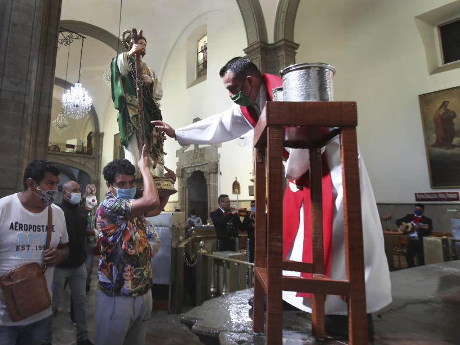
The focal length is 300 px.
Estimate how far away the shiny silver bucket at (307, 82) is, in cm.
103.2
